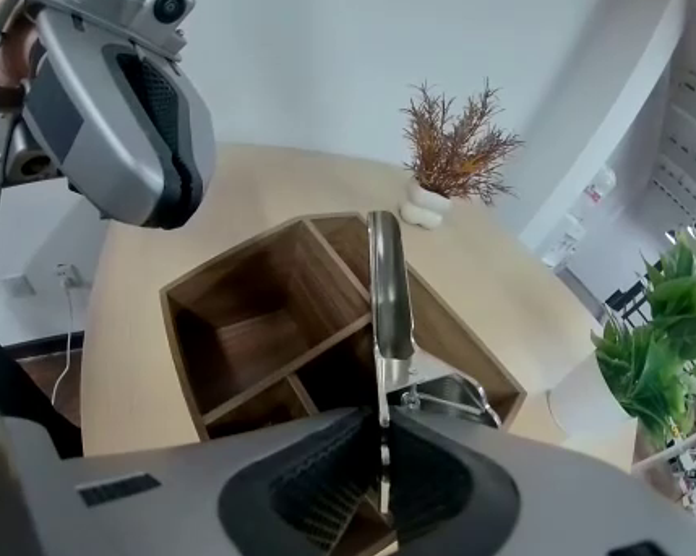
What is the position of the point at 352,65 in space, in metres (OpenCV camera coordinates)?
(-0.003, -0.554, 0.530)

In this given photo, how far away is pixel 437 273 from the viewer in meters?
0.403

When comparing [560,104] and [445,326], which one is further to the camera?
[560,104]

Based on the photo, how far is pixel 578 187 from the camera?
3.388 ft

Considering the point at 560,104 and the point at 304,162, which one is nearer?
the point at 304,162

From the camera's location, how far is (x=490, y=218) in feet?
2.471

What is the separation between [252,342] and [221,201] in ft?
0.871

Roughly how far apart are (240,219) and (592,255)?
536.8 cm

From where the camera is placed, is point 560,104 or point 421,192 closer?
point 421,192

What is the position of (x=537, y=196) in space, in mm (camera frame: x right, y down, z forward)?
(966, -432, 1017)

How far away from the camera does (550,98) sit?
0.795 meters

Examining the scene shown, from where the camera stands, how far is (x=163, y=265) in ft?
0.839

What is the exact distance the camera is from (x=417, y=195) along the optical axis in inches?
18.18

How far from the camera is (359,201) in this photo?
51.1cm

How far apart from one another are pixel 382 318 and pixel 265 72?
0.652 meters

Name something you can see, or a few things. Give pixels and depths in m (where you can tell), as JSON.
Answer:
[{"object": "green potted plant", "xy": [667, 337]}, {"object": "open wooden box", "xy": [245, 325], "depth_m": 0.225}]

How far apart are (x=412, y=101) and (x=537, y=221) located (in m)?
0.997

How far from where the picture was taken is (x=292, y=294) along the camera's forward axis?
0.229 metres
